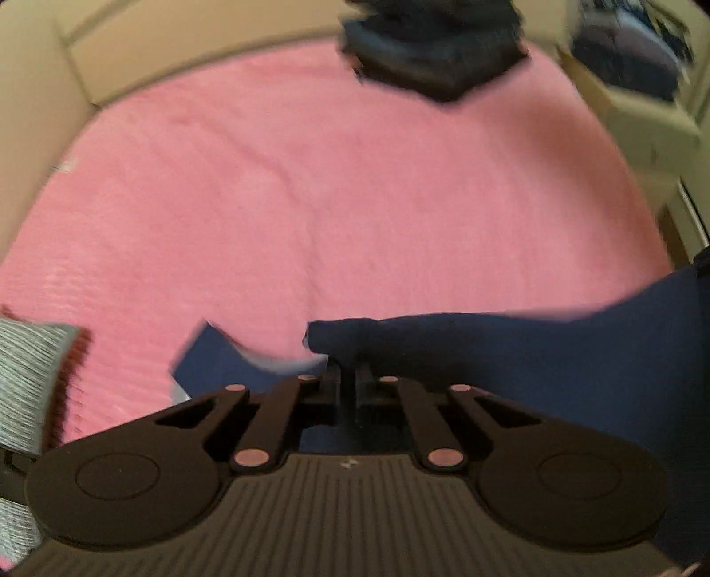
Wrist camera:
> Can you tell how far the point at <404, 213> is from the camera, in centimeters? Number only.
36
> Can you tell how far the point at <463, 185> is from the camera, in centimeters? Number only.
37
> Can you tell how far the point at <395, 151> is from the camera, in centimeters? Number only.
41
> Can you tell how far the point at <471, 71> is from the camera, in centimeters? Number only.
43
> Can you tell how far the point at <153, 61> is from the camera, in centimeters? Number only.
70
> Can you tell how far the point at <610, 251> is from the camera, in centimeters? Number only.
29
